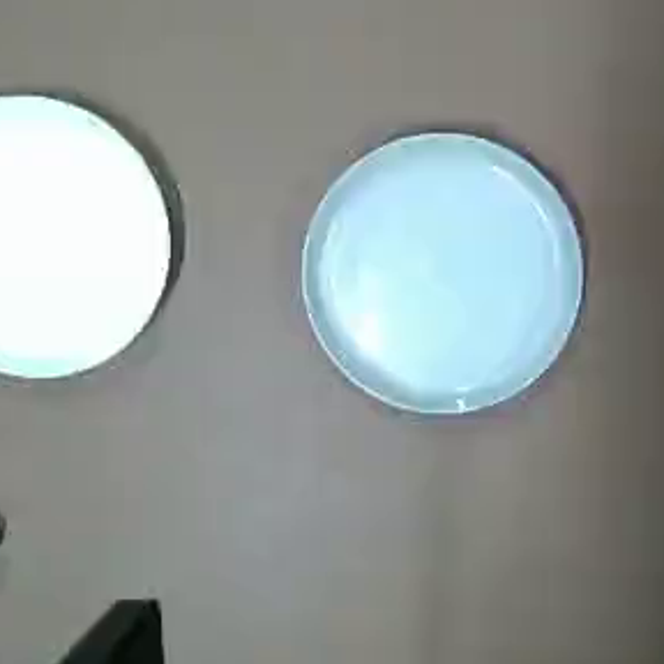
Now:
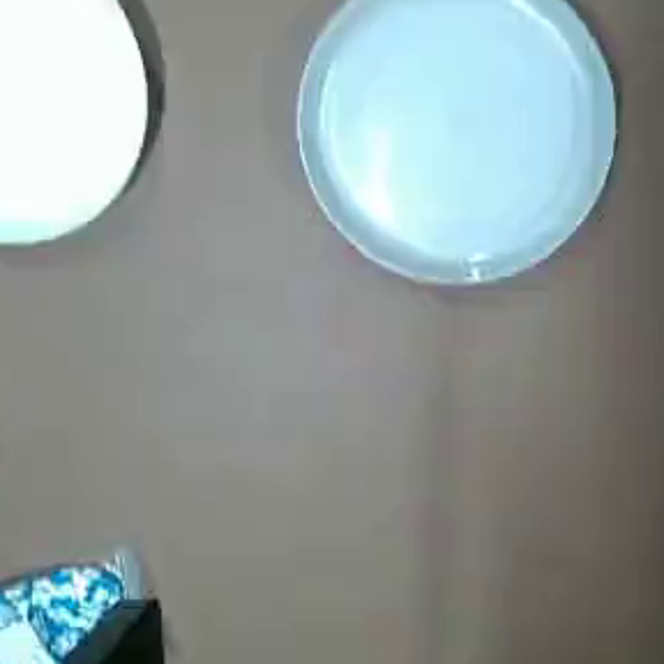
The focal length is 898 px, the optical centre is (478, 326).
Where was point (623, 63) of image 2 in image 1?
[589, 221]
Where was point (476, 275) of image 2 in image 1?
[461, 406]
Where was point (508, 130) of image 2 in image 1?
[489, 278]
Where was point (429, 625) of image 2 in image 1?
out of view
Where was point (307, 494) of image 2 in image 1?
[302, 617]
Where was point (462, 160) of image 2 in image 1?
[448, 304]
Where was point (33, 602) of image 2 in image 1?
out of view
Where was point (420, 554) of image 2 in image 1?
out of view
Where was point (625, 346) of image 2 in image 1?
[599, 472]
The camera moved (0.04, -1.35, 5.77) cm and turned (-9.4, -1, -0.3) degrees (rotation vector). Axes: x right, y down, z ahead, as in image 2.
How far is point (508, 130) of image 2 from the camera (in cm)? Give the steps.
Same point in image 1: (489, 278)
Lens distortion: small
With the camera's turn undone = (489, 278) rotated by (9.4, 1, 0.3) degrees = (506, 128)
Shift in x = 506 - 508 = -2 px, too small to triangulate
Estimated depth ≈ 53.0 cm
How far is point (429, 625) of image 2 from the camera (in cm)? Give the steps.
Same point in image 1: out of view, so can't triangulate
Estimated depth ≈ 63.5 cm
